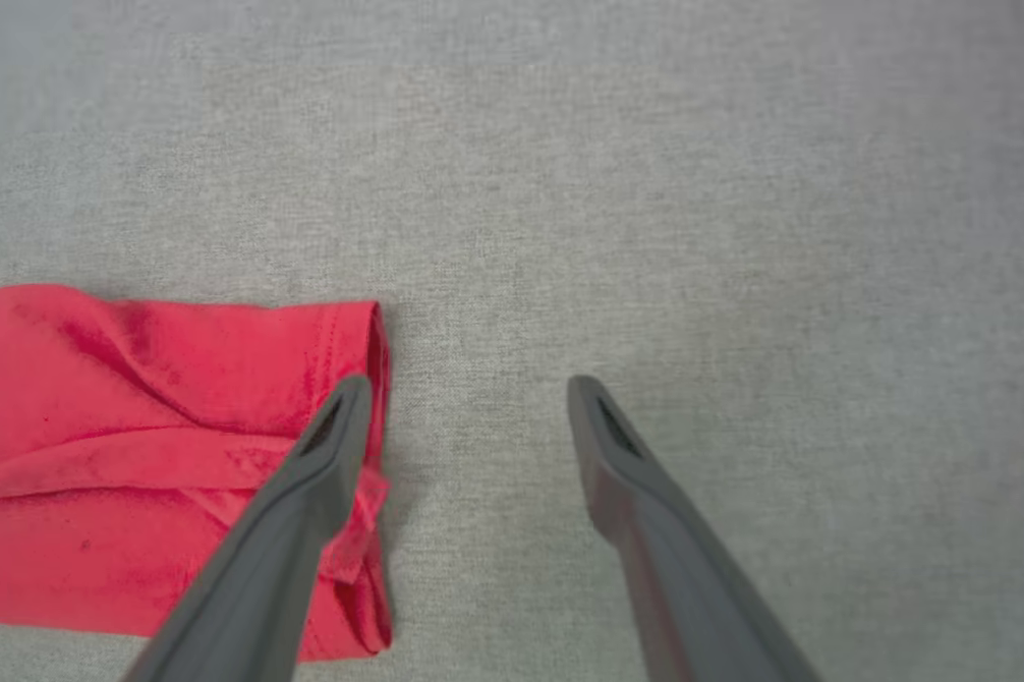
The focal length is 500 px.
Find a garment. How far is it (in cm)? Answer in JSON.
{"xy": [58, 429], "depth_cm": 18.2}
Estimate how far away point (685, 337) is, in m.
0.160
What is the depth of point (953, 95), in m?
0.160
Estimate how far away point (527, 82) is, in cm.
18.4
